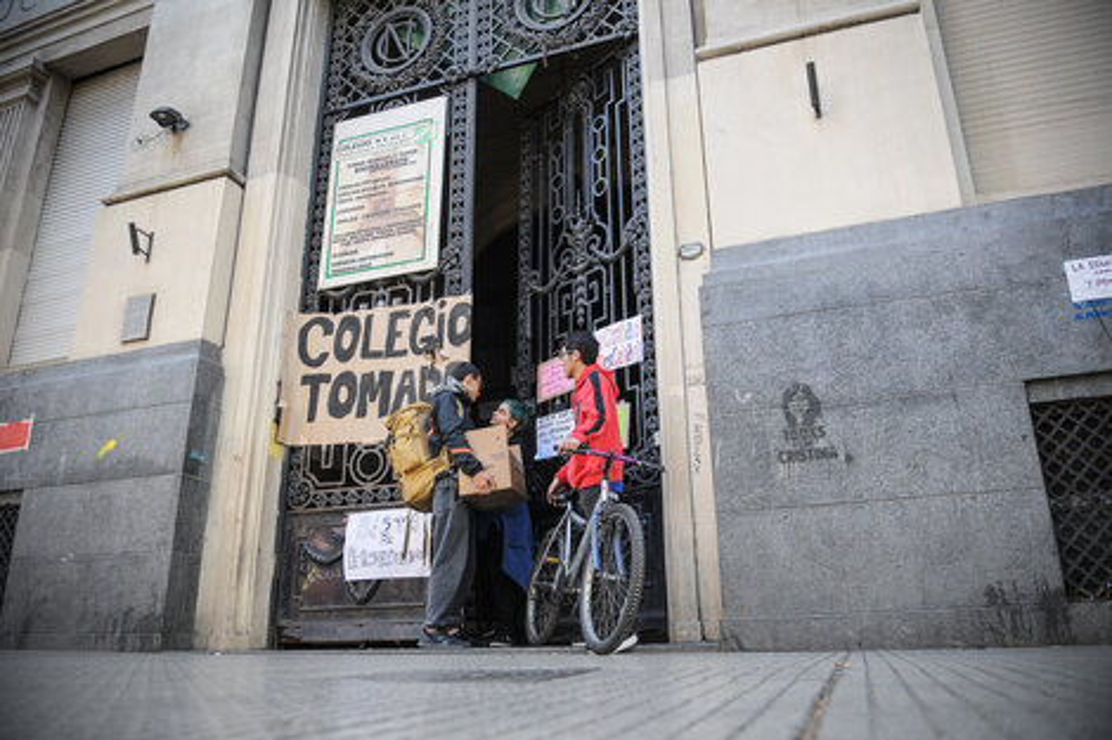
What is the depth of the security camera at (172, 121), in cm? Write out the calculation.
Edge pixels: (156, 107), (183, 131)
True size ≈ 36.3 cm
Size in the image = √((183 - 156)² + (131 - 107)²) = 36 px
Focal length ≈ 750 px
Distance from the camera = focal length × true size / size in the image = 750 × 36.3 / 36 = 756.2 cm
